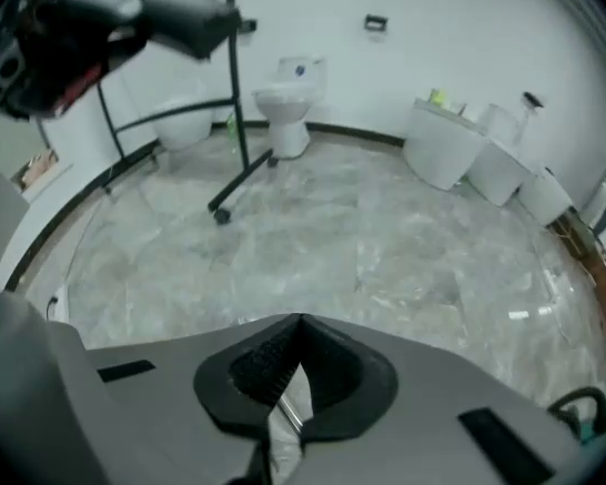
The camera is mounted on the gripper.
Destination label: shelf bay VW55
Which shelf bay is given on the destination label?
The label gives shelf bay VW55.
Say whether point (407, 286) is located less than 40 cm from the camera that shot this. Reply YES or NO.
NO.
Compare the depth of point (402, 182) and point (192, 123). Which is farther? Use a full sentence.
Out of point (402, 182) and point (192, 123), the one further from the camera is point (192, 123).
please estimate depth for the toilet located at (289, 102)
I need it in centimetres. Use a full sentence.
The distance from the camera to the toilet located at (289, 102) is 72.3 cm.
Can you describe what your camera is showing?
A bathroom-like room with a shiny grey marbled floor, a white toilet by the far wall, a black wheeled frame to the left, white bins or basins to the right, and my dark gripper in front.
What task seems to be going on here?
It looks like it could be a bathroom task such as cleaning, but the photo doesn't make the exact task clear.
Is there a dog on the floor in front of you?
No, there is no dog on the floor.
